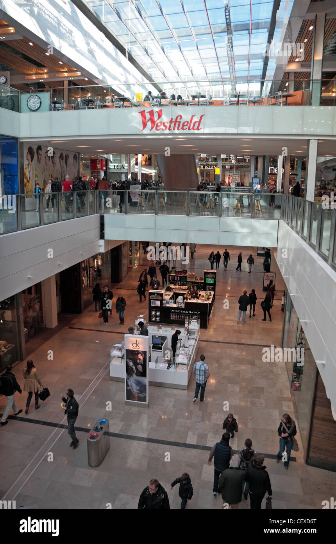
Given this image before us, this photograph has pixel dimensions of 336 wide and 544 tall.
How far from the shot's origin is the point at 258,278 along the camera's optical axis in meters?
25.0

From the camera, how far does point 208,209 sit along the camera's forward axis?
15.9 metres

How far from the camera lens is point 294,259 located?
9.05 metres

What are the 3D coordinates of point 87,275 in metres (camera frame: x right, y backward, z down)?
(-3.83, -18.48, 0.18)

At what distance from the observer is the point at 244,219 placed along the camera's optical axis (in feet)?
51.4

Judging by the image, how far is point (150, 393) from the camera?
11.1 m

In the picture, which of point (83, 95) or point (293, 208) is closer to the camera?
point (293, 208)

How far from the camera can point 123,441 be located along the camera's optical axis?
884 cm

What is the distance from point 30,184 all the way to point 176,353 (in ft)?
33.7

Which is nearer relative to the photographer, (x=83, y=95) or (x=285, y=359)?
(x=285, y=359)

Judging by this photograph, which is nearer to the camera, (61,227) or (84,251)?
(61,227)

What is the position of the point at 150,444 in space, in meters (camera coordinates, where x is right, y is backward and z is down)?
(-0.39, -8.73, 3.86)

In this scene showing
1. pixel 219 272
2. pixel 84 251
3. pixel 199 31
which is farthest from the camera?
pixel 219 272

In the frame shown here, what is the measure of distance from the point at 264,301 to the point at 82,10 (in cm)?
1463

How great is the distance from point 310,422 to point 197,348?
6091 millimetres

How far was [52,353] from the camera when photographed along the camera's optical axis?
43.7ft

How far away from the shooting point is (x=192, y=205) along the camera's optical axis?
1605 centimetres

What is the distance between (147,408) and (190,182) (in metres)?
19.3

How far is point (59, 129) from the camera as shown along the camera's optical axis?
51.0 feet

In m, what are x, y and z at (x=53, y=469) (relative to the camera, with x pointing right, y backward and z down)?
(-2.33, -7.91, 4.00)

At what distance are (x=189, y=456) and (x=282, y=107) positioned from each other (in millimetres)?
11853

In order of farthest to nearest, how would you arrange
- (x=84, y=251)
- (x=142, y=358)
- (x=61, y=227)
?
(x=84, y=251)
(x=61, y=227)
(x=142, y=358)

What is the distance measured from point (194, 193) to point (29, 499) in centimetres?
1199
